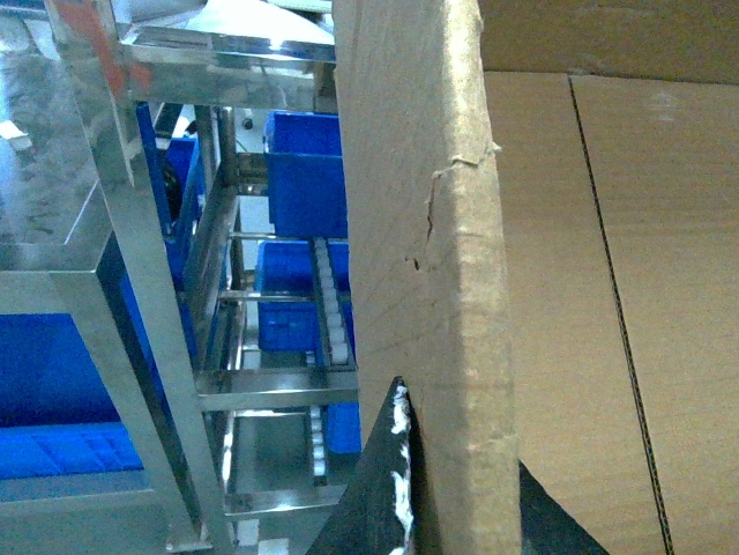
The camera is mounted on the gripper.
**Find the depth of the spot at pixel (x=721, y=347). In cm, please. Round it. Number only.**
28

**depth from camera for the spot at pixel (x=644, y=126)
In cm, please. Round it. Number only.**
31

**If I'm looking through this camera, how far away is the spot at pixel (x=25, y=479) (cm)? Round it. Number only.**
76

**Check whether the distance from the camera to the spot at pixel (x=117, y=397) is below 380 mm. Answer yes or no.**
no

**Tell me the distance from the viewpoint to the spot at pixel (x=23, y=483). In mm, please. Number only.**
756

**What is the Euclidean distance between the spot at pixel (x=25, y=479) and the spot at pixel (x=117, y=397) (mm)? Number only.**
368

